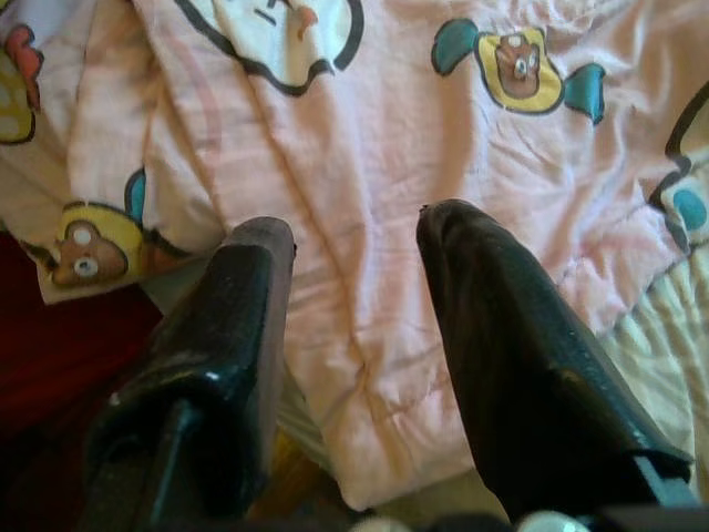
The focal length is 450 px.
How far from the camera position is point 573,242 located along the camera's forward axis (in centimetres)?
27.6

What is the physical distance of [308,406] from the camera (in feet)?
0.926

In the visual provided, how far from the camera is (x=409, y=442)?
0.823 ft

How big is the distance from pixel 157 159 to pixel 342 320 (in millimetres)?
151

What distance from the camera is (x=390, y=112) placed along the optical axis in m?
0.299

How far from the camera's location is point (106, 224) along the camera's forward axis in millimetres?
268

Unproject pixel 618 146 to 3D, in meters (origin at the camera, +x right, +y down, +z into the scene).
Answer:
(0.188, -0.081, 0.304)

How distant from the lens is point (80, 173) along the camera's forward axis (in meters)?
0.265

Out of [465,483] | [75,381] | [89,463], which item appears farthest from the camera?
[75,381]

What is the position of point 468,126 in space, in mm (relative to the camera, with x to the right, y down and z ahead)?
(79, -91, 294)

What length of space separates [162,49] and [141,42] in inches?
0.87

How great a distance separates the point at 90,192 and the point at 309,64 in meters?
0.160

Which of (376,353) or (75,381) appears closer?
(376,353)

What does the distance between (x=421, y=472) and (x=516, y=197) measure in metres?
0.179

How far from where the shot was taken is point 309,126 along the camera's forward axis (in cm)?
27.7

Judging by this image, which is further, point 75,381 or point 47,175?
point 75,381

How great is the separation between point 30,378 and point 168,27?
59.3 centimetres

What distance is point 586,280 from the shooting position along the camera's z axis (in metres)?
0.265

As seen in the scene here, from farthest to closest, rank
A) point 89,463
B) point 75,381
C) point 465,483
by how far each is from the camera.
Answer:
point 75,381
point 465,483
point 89,463

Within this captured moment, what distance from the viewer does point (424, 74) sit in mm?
312

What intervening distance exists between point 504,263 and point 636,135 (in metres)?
0.310

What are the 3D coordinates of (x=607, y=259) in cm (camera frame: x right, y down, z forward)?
(16.1, -0.2, 27.2)

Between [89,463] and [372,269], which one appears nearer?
[89,463]
